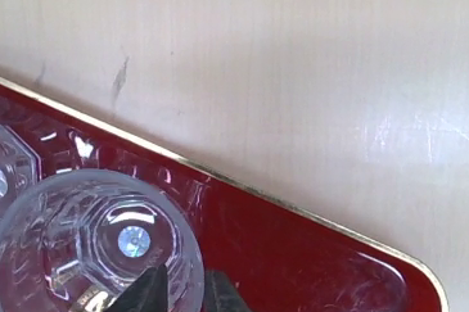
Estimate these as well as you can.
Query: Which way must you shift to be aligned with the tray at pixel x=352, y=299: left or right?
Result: right
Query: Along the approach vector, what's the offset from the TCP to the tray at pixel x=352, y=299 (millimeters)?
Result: 28 mm
